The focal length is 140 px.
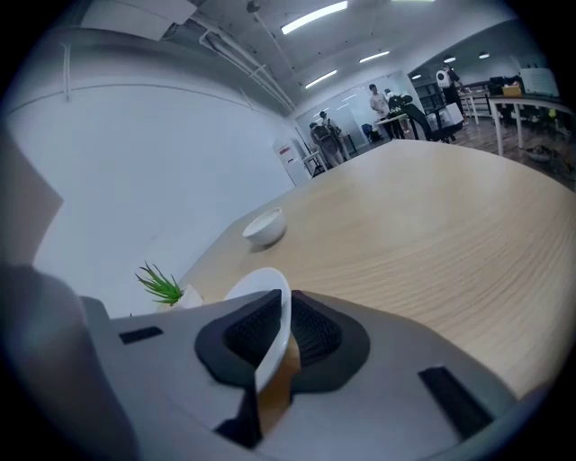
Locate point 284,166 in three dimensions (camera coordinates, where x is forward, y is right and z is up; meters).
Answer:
(2.315, -0.048, 1.067)

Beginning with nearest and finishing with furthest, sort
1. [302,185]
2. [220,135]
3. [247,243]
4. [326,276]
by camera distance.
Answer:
[326,276] < [247,243] < [302,185] < [220,135]

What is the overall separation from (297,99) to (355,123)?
2231mm

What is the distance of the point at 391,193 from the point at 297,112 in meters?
5.514

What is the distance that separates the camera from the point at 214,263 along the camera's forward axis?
0.401 m

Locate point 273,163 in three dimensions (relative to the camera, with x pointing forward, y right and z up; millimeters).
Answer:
(1963, -220, 952)

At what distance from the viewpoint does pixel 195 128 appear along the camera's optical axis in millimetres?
880

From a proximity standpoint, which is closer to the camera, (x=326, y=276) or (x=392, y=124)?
(x=326, y=276)

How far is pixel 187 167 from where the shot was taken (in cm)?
74.8

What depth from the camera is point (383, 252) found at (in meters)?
0.126

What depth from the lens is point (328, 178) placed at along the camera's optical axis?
472 mm

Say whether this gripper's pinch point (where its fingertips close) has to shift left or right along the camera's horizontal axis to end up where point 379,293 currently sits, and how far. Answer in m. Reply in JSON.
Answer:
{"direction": "right", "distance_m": 0.086}

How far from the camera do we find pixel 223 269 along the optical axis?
319mm

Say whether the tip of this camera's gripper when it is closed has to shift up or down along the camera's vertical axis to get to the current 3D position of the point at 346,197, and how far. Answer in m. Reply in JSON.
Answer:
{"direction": "up", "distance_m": 0.114}

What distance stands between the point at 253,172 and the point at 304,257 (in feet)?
4.694

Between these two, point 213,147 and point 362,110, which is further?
point 362,110

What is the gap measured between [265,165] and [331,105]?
4.270m

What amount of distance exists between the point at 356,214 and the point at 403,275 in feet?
0.427

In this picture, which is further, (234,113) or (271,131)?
(271,131)

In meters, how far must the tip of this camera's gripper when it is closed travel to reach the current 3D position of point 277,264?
0.113

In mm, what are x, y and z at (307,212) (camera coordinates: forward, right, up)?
(329, 48, 34)

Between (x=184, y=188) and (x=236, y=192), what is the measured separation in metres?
0.441

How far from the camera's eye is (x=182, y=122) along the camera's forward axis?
76.6 cm

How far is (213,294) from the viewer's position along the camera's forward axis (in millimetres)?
242

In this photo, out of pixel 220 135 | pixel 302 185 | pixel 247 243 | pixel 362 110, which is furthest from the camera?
pixel 362 110

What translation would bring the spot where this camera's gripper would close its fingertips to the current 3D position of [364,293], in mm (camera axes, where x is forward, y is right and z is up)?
(0, 76, -8)

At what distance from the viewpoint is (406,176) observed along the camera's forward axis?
20.7 cm
